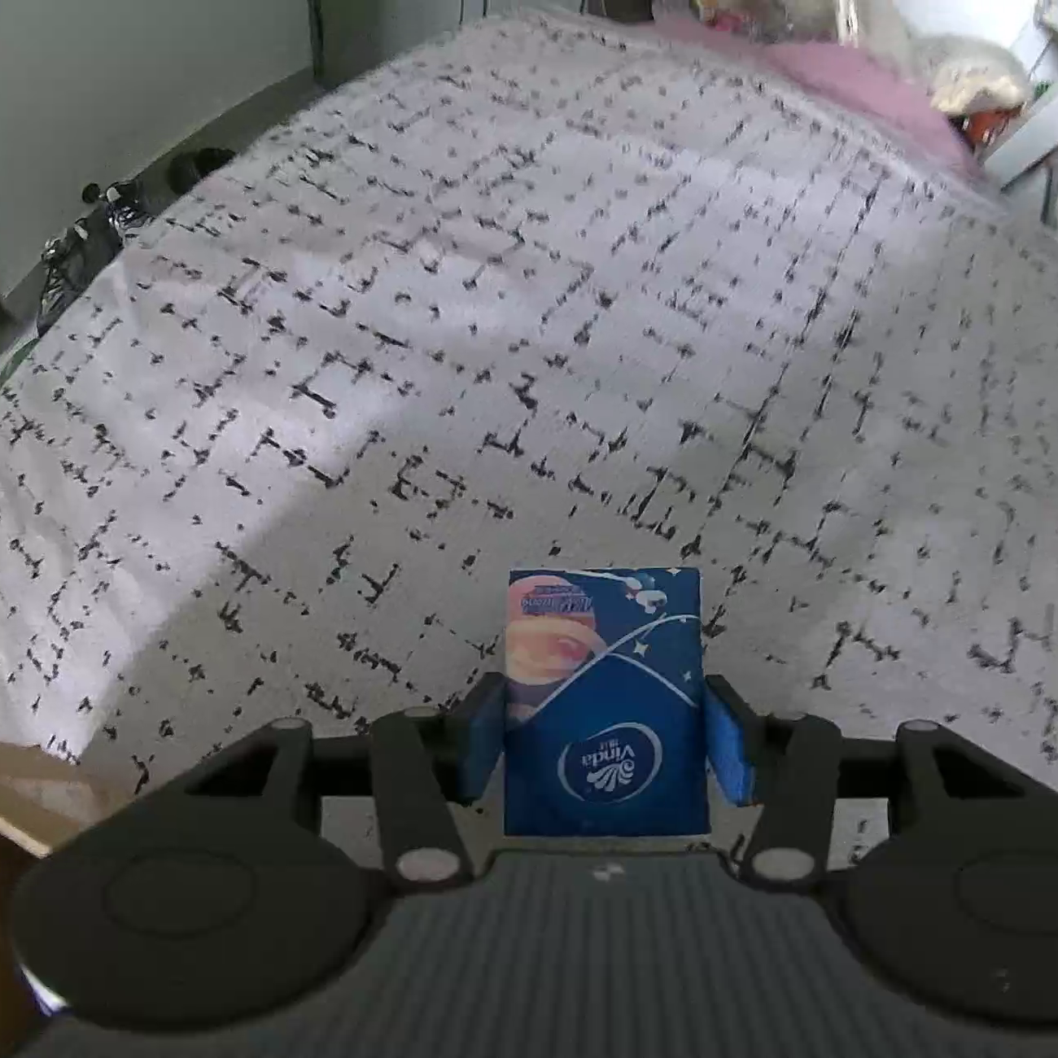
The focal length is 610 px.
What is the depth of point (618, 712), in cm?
13.0
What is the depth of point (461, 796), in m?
0.10
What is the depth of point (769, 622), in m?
0.19
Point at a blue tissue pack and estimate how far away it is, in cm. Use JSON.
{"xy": [605, 747], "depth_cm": 12.8}
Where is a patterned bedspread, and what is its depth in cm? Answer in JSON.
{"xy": [561, 291], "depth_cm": 24.4}
